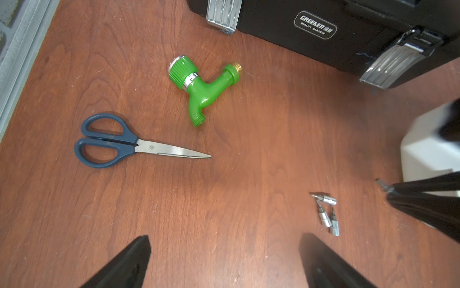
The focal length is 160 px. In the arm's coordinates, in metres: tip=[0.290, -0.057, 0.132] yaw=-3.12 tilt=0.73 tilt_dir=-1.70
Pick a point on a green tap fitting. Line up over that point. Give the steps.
Green tap fitting: at (182, 71)
Spot straight below the gripper: (214, 214)
Offset right in the picture ≈ -0.045 m
Offset up in the picture ≈ 0.169 m
Picture right, in the arm's axes = (cos(yaw), sin(yaw)) = (cos(-3.12), sin(-3.12)) = (-1.000, -0.022)
Picture up, in the arm's axes = (-sin(yaw), cos(yaw)) = (0.022, -1.000)
Move = offset right × picture right + offset up × picture up = -0.045 × (-1.000, -0.022) + 0.169 × (0.022, -1.000) = (0.049, -0.168) m
Target = tip + move = (0.290, -0.057) + (0.049, -0.168) = (0.339, -0.225) m
Distance to move = √(0.049² + (-0.168)²) = 0.175 m
Lined up before the move (within 0.02 m)? 0.175 ≥ 0.02, so no
